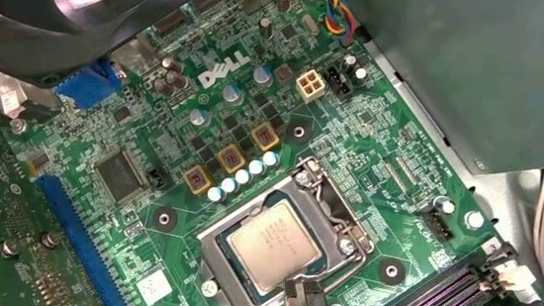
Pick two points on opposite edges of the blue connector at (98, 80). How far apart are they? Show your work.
True span: about 2.3 cm
Opposite edges: (72, 97), (113, 71)
Apparent span = sqrt((113 - 72)^2 + (97 - 71)^2) = 49 px
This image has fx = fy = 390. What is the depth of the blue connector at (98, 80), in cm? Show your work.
Depth = focal length * true span / apparent span = 390 * 2.3 / 49 = 18.3 cm
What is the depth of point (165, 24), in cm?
19.2
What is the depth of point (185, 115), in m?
0.191
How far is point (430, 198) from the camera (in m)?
0.180
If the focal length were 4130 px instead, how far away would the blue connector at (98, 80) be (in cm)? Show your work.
Depth = focal length * true span / apparent span = 4130 * 2.3 / 49 = 193.9 cm
